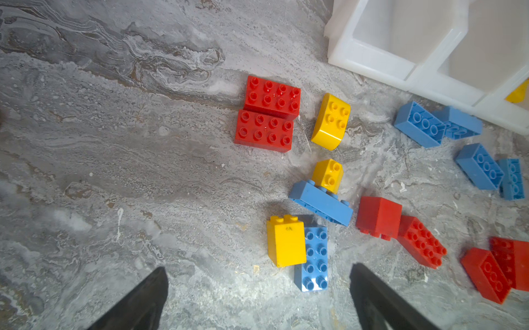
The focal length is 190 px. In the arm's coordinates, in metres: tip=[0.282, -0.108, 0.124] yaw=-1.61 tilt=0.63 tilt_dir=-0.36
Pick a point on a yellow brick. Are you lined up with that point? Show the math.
Yellow brick: pixel (286, 242)
Where the gripper would land if lowered straight down: (234, 233)
Gap right in the picture ≈ 0.048 m
Gap up in the picture ≈ -0.006 m
Picture right, in the arm's axes = (cos(yaw), sin(yaw)) = (cos(-1.61), sin(-1.61)) = (-0.039, -0.999)
Picture up, in the arm's axes = (-sin(yaw), cos(yaw)) = (0.999, -0.039)
Move = gap right × picture right + gap up × picture up = 0.048 × (-0.039, -0.999) + (-0.006) × (0.999, -0.039) = (-0.008, -0.048) m
Target = tip + move = (0.282, -0.108) + (-0.008, -0.048) = (0.274, -0.156) m
Length of the move = √((-0.008)² + (-0.048)²) = 0.049 m
Lined up (within 0.02 m)? 0.049 ≥ 0.02, so no
